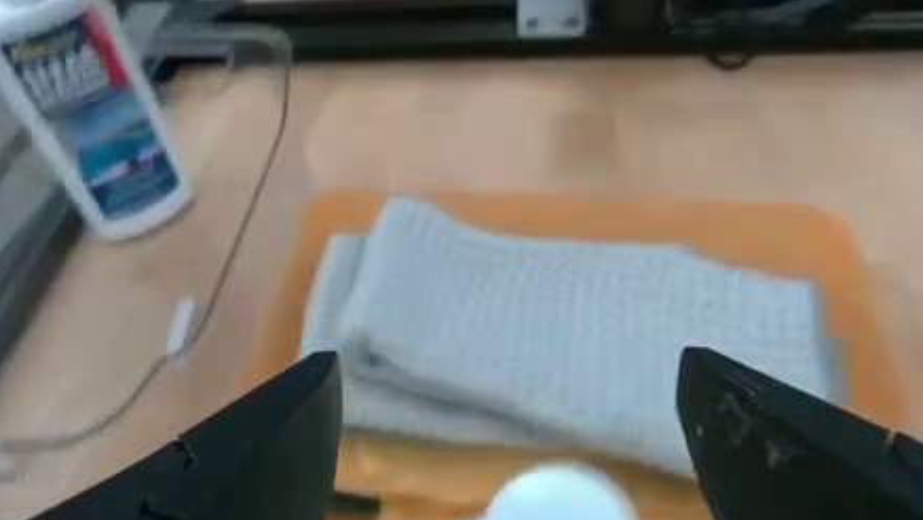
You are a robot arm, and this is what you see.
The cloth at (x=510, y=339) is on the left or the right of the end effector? The answer is right.
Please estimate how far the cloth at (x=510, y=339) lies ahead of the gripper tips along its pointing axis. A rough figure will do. Approx. 0.14m.
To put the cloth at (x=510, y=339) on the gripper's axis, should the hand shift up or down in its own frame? It's down in the gripper's frame.
